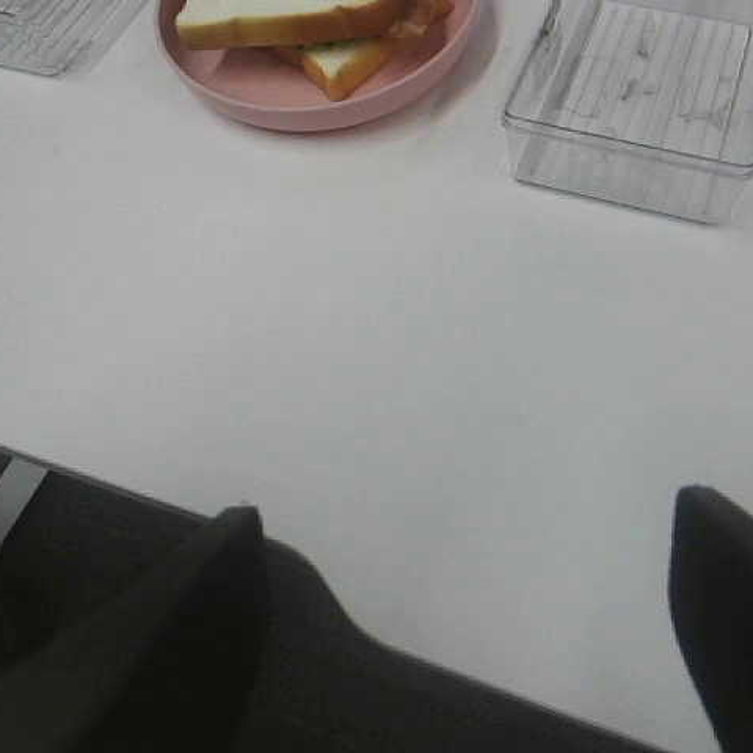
What is the full left/right, up/down, forward/back move of the jaws toward the bread near (209, 24)? I need it in millimetres. Number only. Count left and down and forward as positive.
134, -84, 393
